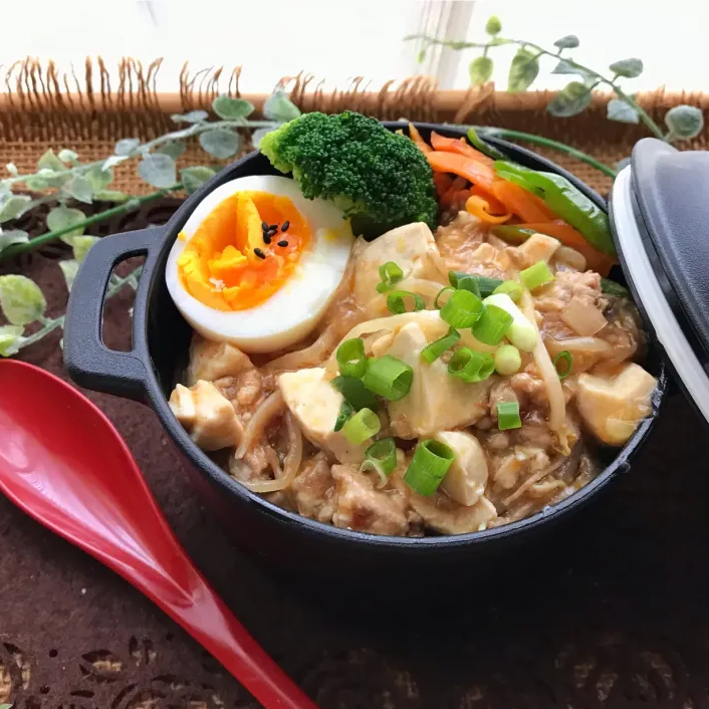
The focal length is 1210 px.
To fit around the boiled egg half at pixel x=257, y=263, the fingers should spread 4.9 cm.
To fit around the black cast iron pot at pixel x=215, y=484, the fingers should spread 13.6 cm.
The longest visible dimension of the broccoli floret at pixel x=356, y=169 is 5.2 cm.
